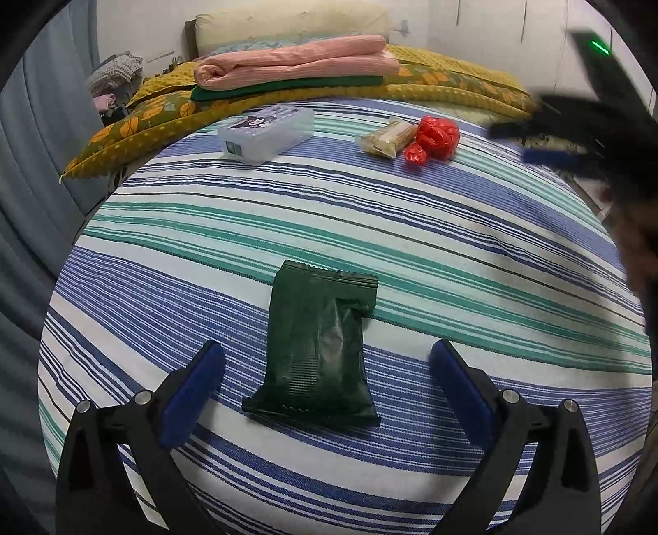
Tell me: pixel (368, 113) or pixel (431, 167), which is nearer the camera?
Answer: Pixel (431, 167) is in front.
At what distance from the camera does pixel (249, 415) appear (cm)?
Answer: 10 cm.
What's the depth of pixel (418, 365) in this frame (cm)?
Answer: Roughly 11 cm from the viewpoint.
